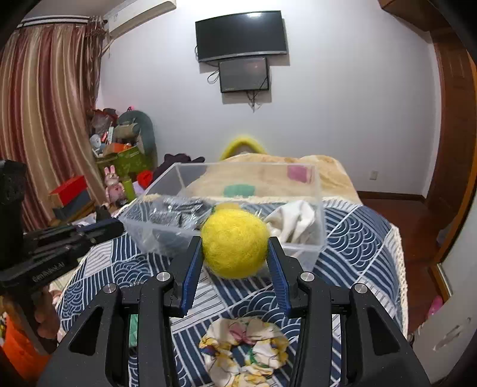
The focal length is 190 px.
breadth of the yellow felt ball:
48 mm
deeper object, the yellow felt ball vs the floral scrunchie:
the floral scrunchie
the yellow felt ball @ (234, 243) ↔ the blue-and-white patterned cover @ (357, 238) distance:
195 mm
